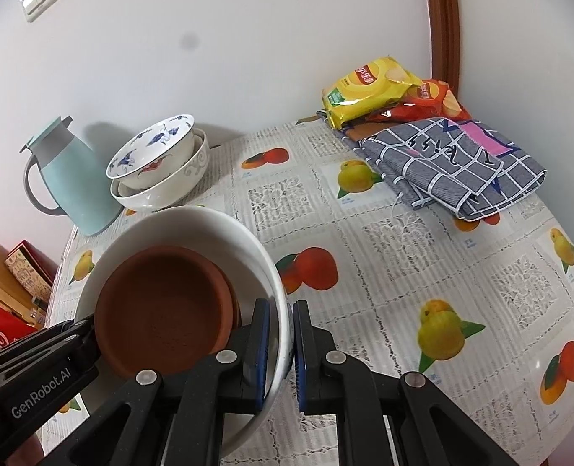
Prompt: What's the z-distance of the white bowl at x=200, y=224 from the camera?
[A] 27cm [B] 13cm [C] 6cm
Response: B

Prompt: Point x=316, y=179 — depth?
[A] 21cm [B] 37cm
Response: B

Prompt: how much farther is the fruit-print tablecloth at x=422, y=257 compared to the brown bowl at x=167, y=308
[A] 7cm [B] 3cm [C] 14cm
Response: C

Prompt: How far is point x=344, y=411 from where the picture was taken?
[A] 10cm [B] 5cm
Response: B

Prompt: Out of point x=264, y=74 and point x=250, y=389, which one is the farther away?
[A] point x=264, y=74 [B] point x=250, y=389
Response: A

